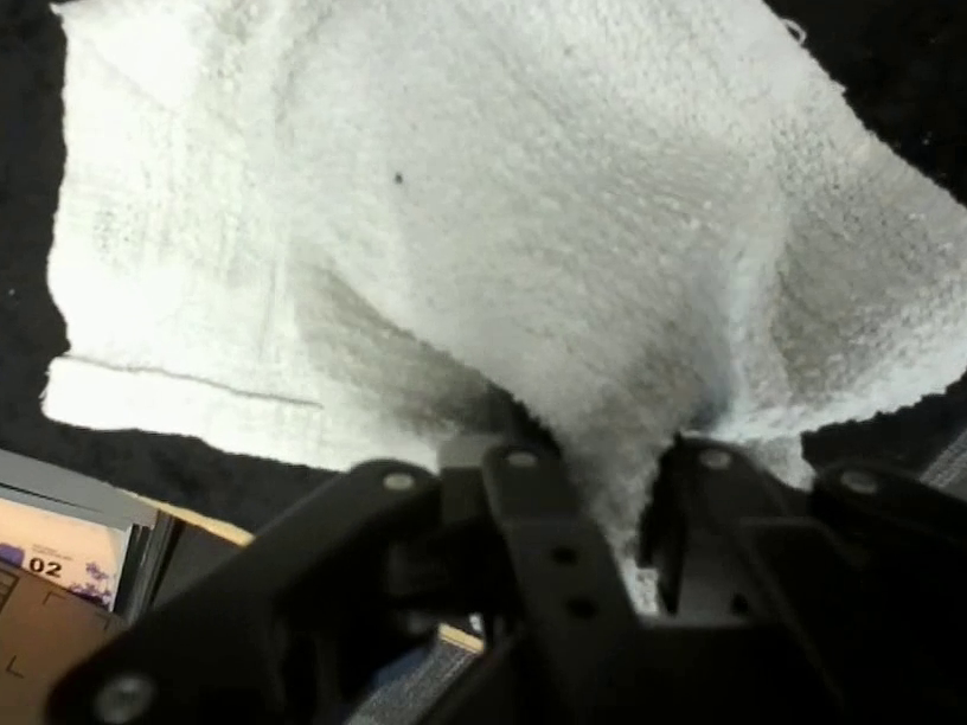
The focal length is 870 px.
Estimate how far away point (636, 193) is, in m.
0.158
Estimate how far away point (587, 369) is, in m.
0.151
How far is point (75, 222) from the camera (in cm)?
20.1
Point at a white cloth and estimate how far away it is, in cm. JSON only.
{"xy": [473, 172], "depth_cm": 16.4}
